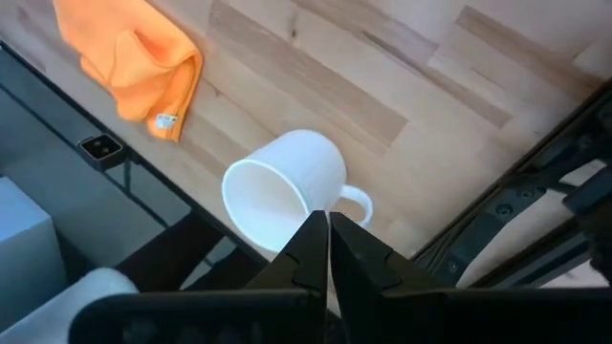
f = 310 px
Operator: How far should the end effector advance along its axis to be level with the white mug at (298, 189)? No need to be exact.
Robot: About 109 mm.
Operator: Figure out whether the white mug at (298, 189) lies left or right of the hand.
Robot: Should be left.
